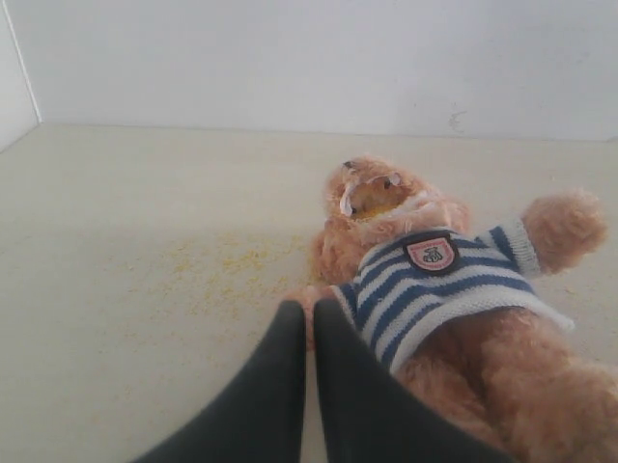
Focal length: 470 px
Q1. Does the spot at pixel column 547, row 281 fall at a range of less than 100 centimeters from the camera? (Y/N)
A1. Y

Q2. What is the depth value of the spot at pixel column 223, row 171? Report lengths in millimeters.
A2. Roughly 567 millimeters from the viewpoint.

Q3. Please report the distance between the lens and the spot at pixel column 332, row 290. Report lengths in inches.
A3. Depth: 12.9 inches.

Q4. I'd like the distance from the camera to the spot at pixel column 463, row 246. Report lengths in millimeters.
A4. Somewhere near 308 millimeters.

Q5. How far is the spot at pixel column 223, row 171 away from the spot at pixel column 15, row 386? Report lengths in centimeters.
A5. I'd say 31.5 centimeters.

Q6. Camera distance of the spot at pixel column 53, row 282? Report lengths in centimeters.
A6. It's about 39.7 centimeters away.

